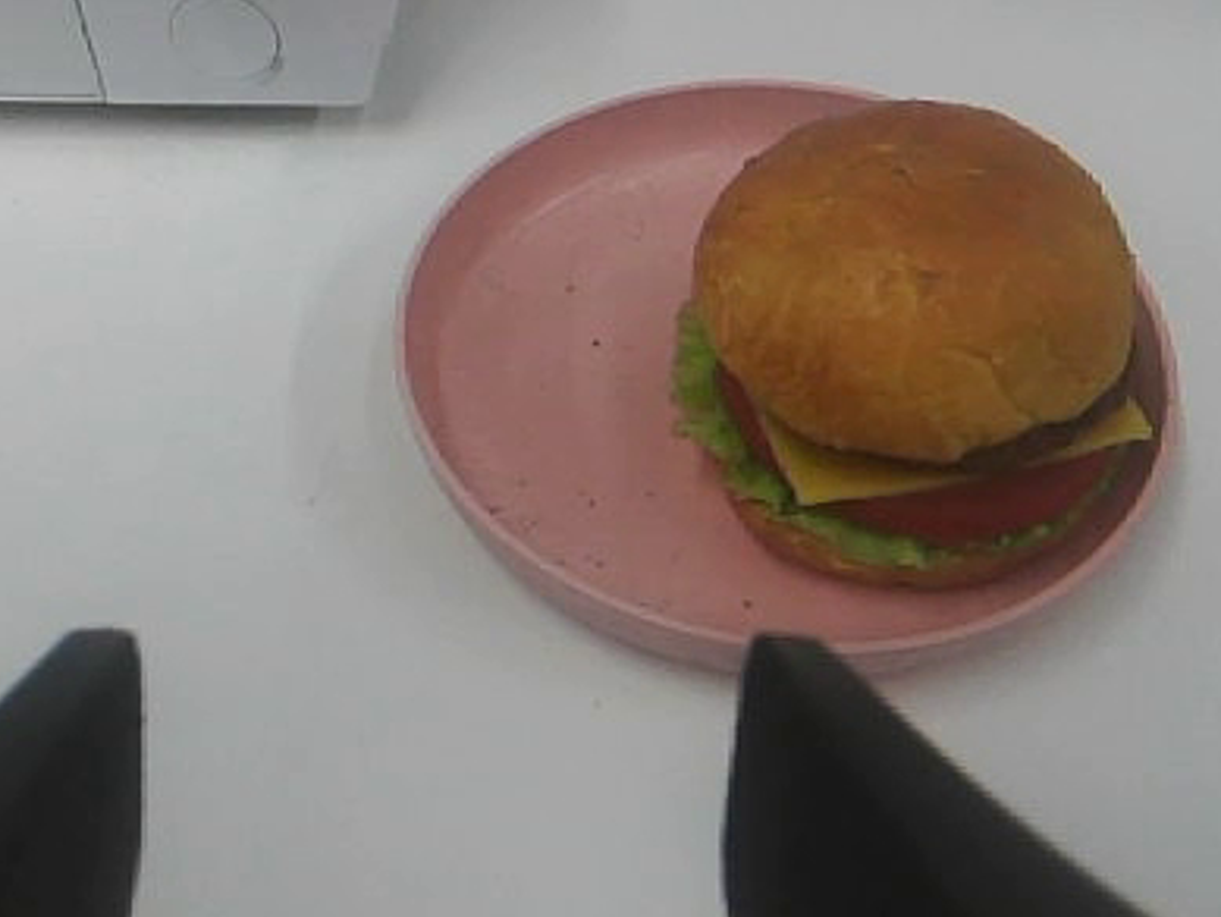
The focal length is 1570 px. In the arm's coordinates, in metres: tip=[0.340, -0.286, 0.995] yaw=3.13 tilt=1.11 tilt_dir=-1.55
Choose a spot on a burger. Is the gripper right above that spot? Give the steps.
Burger: at (918, 337)
Where the gripper would land: below the image
Gap right in the image ≈ 0.099 m
Gap up in the image ≈ 0.169 m
Image right, in the arm's axes = (cos(yaw), sin(yaw)) = (cos(3.13), sin(3.13)) = (-1.000, 0.012)
Image up, in the arm's axes = (-sin(yaw), cos(yaw)) = (-0.012, -1.000)
Move = gap right * image right + gap up * image up = 0.099 * (-1.000, 0.012) + 0.169 * (-0.012, -1.000) = (-0.101, -0.168) m
New position = tip + move = (0.340, -0.286) + (-0.101, -0.168) = (0.239, -0.454) m
Distance to move = sqrt((-0.101)^2 + (-0.168)^2) = 0.196 m
Lined up (within 0.02 m)? 0.196 >= 0.02, so no
